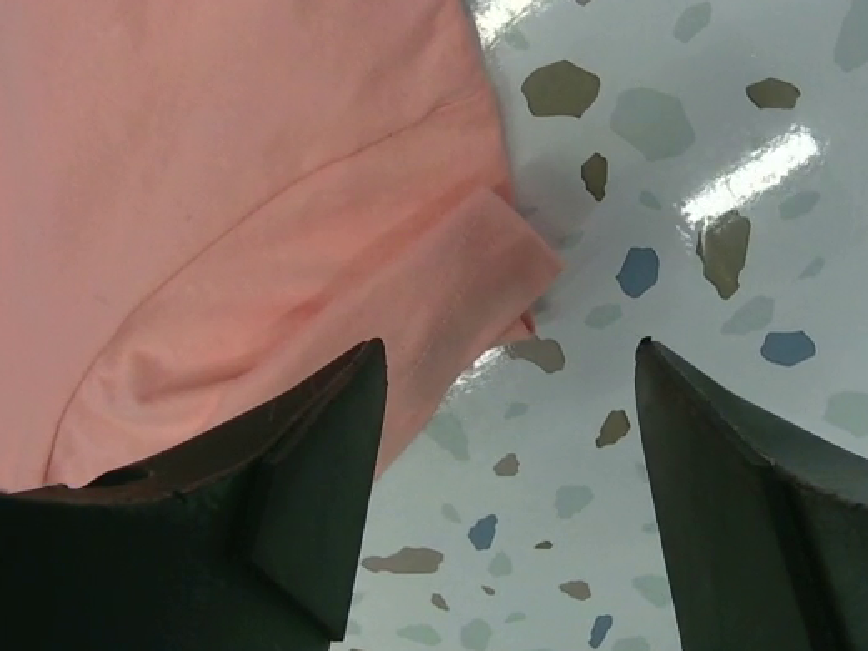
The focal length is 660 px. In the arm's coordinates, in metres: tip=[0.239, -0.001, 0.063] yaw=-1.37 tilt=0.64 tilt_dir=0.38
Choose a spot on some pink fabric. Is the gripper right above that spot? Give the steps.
Pink fabric: at (240, 168)
Where the gripper would land: (533, 296)
Gap right in the picture ≈ -0.090 m
Gap up in the picture ≈ 0.038 m
Picture right, in the arm's axes = (cos(yaw), sin(yaw)) = (cos(-1.37), sin(-1.37)) = (0.199, -0.980)
Picture up, in the arm's axes = (-sin(yaw), cos(yaw)) = (0.980, 0.199)
Move = gap right × picture right + gap up × picture up = -0.090 × (0.199, -0.980) + 0.038 × (0.980, 0.199) = (0.019, 0.096) m
New position = tip + move = (0.239, -0.001) + (0.019, 0.096) = (0.258, 0.095) m
Distance to move = √(0.019² + 0.096²) = 0.098 m
Lined up (within 0.02 m)? 0.098 ≥ 0.02, so no
